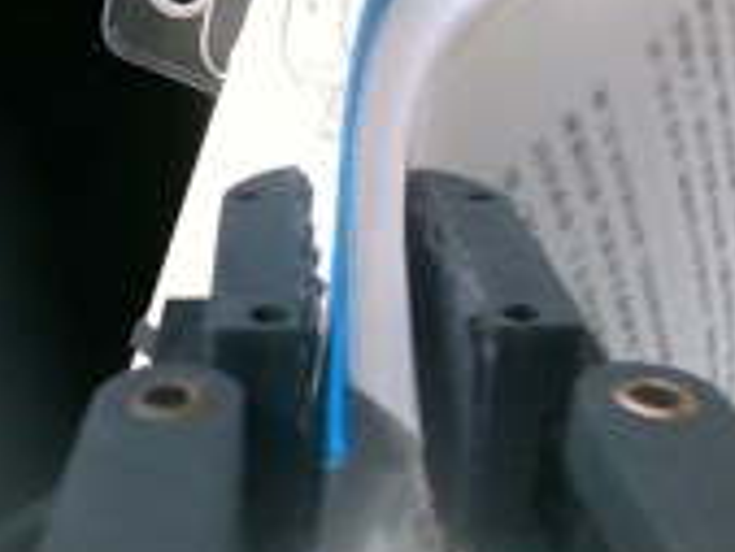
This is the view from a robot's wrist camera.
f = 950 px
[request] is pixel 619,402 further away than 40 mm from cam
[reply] yes
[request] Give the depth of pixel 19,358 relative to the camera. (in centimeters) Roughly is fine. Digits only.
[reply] 129
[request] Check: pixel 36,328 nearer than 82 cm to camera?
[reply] no
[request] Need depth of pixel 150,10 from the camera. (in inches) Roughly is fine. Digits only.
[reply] 19
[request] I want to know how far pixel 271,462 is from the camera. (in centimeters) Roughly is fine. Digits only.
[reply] 9
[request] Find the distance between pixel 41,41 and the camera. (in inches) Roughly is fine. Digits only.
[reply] 47
